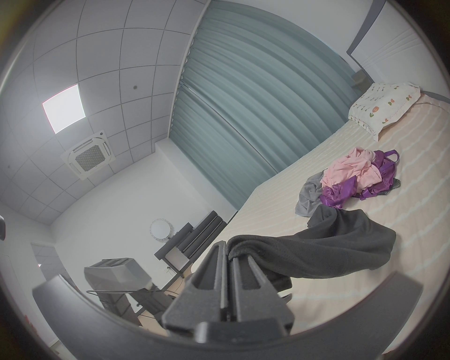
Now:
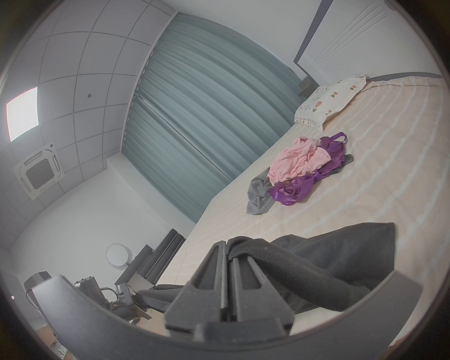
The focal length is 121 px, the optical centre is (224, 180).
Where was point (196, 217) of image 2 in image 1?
[238, 204]
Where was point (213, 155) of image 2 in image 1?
[260, 144]
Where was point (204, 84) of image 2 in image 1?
[252, 72]
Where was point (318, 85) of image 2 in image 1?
[373, 81]
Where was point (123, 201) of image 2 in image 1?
[169, 182]
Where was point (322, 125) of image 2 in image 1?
[378, 135]
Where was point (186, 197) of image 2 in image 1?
[229, 183]
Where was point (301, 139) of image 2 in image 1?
[357, 150]
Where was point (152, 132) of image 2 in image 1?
[199, 119]
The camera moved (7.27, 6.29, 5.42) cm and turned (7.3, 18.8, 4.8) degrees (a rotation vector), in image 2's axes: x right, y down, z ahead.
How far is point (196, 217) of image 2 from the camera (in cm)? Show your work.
Match in image 1: (238, 204)
Lens distortion: small
Corrected for the turn = (238, 204) rotated by (-7.3, -18.8, -4.8) degrees = (200, 221)
Parallax in x = 200 - 196 = 4 px, too small to triangulate
Estimated depth ≈ 275.8 cm
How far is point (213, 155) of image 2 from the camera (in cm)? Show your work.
Match in image 1: (260, 144)
Lens distortion: small
Corrected for the turn = (260, 144) rotated by (-7.3, -18.8, -4.8) degrees = (217, 160)
Parallax in y = 160 - 155 = 5 px, too small to triangulate
Estimated depth ≈ 187.0 cm
